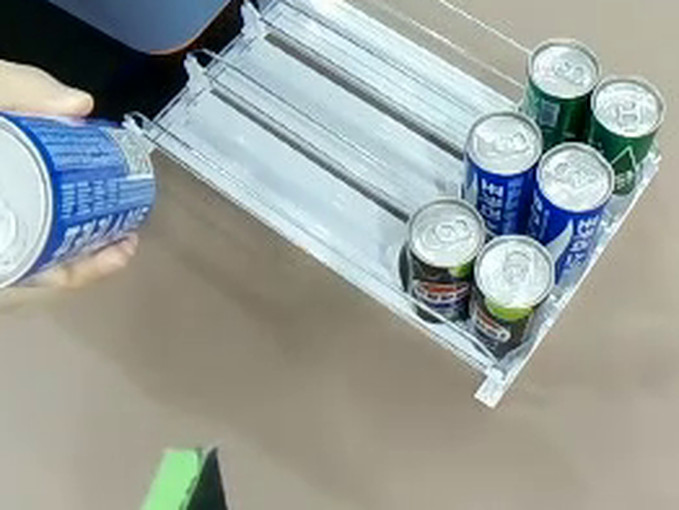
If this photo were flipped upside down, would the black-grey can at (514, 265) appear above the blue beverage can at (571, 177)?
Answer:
Yes.
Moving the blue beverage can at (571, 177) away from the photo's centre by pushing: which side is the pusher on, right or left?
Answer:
Left.
